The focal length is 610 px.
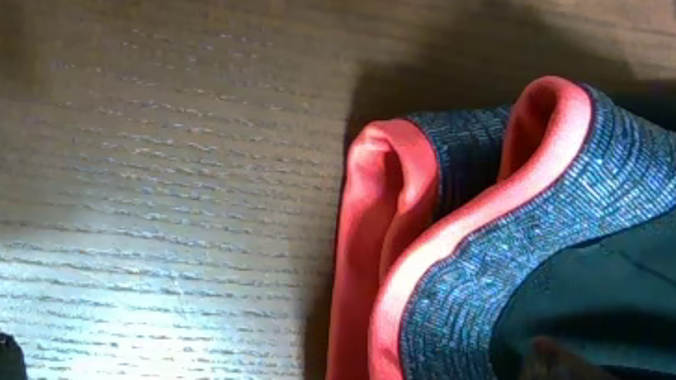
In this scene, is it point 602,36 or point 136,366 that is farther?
point 602,36

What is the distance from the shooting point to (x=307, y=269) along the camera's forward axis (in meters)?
0.17

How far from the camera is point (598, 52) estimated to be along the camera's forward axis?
0.19 metres

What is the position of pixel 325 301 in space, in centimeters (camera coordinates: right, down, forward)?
(-0.4, 3.2, 17.6)

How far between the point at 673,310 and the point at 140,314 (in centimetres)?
16.2

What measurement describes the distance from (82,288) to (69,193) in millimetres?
26

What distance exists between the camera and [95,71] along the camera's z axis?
0.14 m

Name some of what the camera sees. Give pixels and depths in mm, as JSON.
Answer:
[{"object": "coral-edged grey waistband", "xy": [556, 219], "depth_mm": 144}]

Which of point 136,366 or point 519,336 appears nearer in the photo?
point 136,366

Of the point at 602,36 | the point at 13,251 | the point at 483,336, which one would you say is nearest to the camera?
the point at 13,251

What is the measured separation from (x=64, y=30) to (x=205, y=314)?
83 millimetres

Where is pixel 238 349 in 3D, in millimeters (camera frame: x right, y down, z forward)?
(-28, 45, 170)

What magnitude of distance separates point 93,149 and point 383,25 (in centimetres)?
8.2

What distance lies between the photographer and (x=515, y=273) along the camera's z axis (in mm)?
158

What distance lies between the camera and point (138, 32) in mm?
140

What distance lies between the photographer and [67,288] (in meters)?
0.15

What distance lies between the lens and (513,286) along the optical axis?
0.16 metres

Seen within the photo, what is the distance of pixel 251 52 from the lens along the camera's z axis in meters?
0.15
